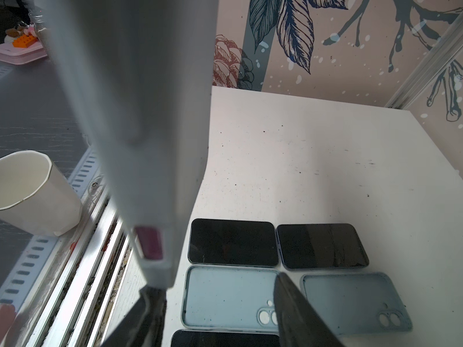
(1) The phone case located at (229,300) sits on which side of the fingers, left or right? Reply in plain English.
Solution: That's right.
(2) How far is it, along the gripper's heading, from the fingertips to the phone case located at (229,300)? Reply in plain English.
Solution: Estimated 11.2cm.
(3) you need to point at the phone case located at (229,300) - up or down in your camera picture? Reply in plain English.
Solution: Down, toward the phone case located at (229,300).
